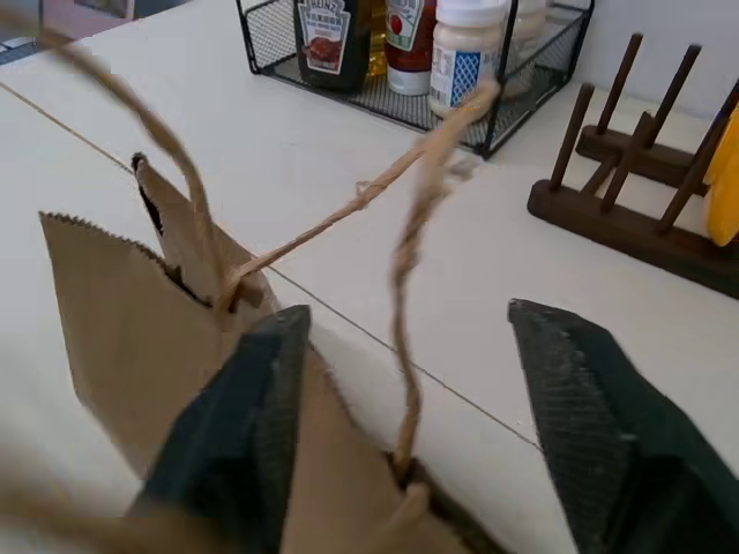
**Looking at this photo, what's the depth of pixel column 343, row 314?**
approx. 283 millimetres

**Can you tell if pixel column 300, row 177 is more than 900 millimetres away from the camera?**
no

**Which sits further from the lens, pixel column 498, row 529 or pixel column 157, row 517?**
pixel column 498, row 529

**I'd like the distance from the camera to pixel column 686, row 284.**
approx. 294 millimetres

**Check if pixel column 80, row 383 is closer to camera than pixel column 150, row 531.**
no

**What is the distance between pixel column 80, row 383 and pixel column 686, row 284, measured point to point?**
approx. 350 millimetres

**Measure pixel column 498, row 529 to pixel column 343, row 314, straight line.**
approx. 142 millimetres

